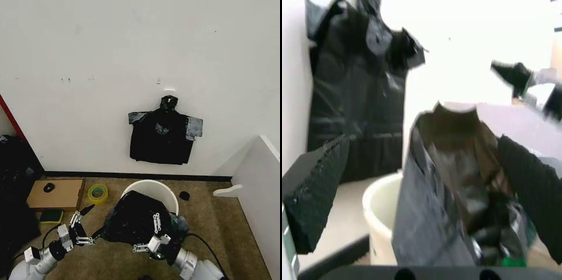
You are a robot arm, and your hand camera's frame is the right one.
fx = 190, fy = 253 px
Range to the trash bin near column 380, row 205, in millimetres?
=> The depth is 360 millimetres.
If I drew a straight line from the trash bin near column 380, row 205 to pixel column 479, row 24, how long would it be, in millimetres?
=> It's about 1215 millimetres.
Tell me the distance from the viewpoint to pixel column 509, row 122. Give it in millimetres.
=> The camera is 777 millimetres from pixel column 509, row 122.
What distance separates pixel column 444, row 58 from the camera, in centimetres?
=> 93.7 centimetres from the camera.
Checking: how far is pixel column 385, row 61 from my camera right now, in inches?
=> Roughly 21.1 inches from the viewpoint.
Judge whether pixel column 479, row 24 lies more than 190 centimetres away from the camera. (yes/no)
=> No
